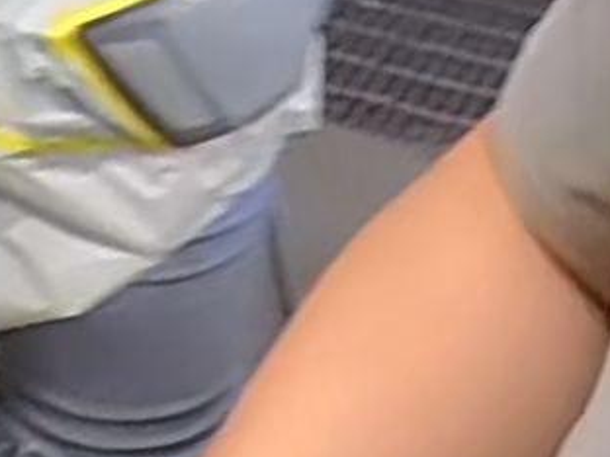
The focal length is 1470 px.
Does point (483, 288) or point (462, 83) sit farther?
point (462, 83)

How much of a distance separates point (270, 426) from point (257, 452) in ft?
0.033

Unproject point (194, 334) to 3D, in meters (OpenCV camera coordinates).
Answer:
(-0.105, 0.102, 1.408)

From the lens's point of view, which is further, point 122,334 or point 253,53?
point 122,334

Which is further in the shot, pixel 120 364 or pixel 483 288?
pixel 120 364

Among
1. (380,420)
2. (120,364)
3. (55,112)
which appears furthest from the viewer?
(120,364)

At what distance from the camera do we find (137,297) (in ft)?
4.406

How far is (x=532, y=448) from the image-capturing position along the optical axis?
44.2 cm

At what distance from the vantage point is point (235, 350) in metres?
1.448

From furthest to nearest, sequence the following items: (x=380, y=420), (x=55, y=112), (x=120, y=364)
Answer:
(x=120, y=364)
(x=55, y=112)
(x=380, y=420)

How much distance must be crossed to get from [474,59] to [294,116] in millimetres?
1486

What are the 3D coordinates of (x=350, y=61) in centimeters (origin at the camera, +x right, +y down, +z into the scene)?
(8.4, -30.8, 273.9)

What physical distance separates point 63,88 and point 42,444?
0.470 m

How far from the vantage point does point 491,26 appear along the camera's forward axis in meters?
2.852

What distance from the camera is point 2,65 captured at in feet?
3.766

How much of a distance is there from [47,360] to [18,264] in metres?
0.157

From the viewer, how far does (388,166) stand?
2.625m

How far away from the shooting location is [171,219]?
124.3 cm

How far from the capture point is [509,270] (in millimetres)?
437

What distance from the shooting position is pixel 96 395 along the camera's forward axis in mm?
1418

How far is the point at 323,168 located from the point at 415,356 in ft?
7.009

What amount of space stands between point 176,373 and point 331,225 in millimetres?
1131

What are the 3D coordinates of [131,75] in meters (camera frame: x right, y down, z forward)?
(-0.133, -0.119, 1.130)
